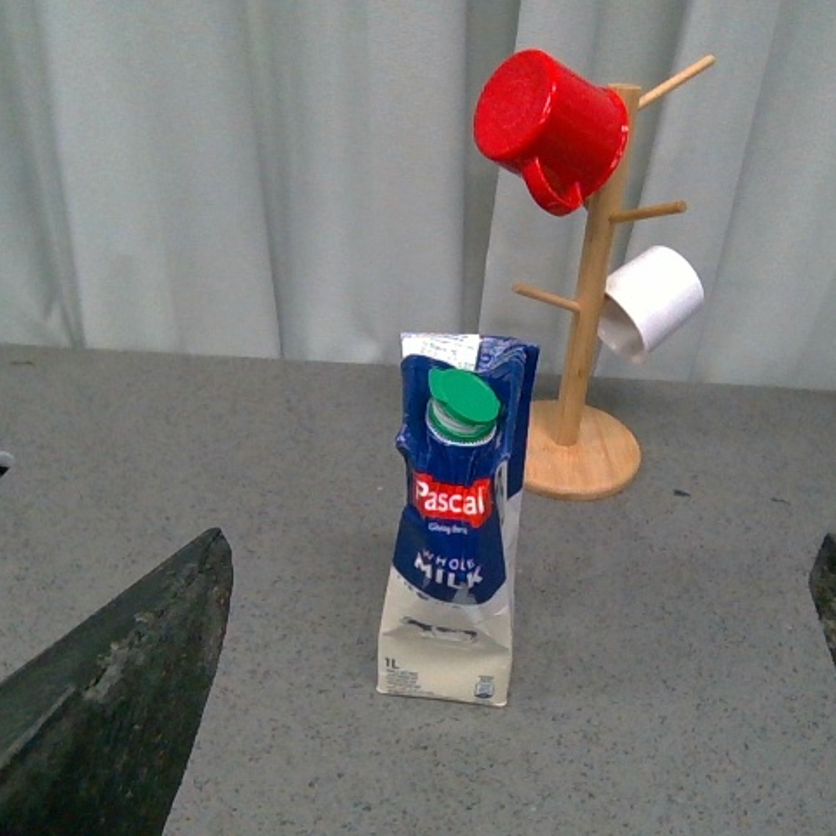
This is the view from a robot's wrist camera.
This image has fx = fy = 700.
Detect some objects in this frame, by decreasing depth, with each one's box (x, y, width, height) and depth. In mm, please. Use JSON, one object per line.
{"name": "wooden mug tree", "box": [514, 56, 202, 444], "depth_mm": 587}
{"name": "white mug", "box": [599, 246, 105, 116], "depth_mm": 514}
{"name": "red mug", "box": [474, 49, 155, 167], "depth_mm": 386}
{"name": "blue and white carton", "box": [378, 334, 160, 373], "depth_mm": 336}

